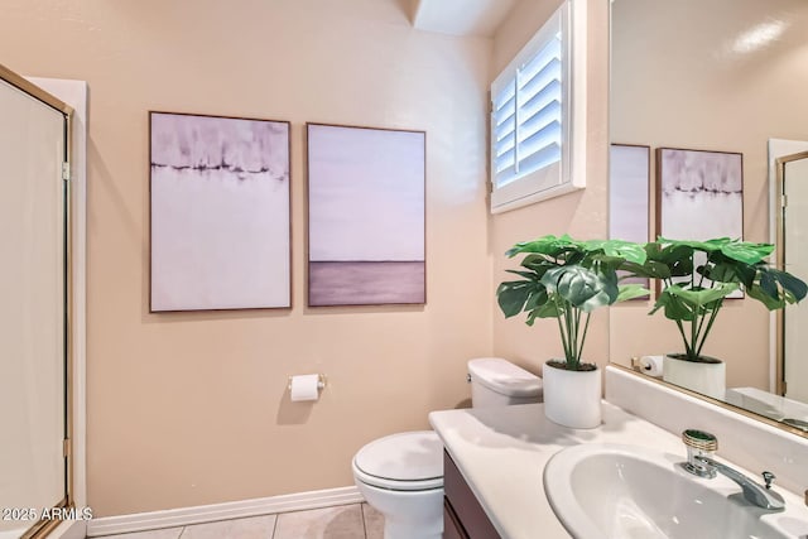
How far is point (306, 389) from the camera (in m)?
1.658
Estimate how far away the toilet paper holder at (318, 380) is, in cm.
172.7
